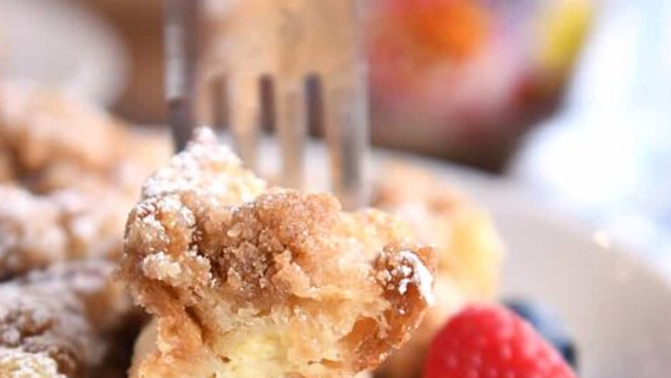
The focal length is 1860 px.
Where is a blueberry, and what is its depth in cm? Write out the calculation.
Location: (547, 327)
Edge pixels: (512, 298), (577, 356)
Size in pixels = √((577 - 512)² + (356 - 298)²) = 87 px
Physical size ≈ 1.2 cm
Distance from the camera = focal length · physical size / size in pixels = 1860 · 1.2 / 87 = 25.7 cm
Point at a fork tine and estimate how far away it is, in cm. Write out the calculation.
Location: (346, 139)
Edge pixels: (342, 82), (350, 208)
Size in pixels = √((350 - 342)² + (208 - 82)²) = 126 px
Physical size ≈ 1.8 cm
Distance from the camera = focal length · physical size / size in pixels = 1860 · 1.8 / 126 = 26.6 cm
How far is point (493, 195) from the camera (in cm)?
30.4
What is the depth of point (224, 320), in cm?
20.5
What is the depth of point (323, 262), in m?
0.204
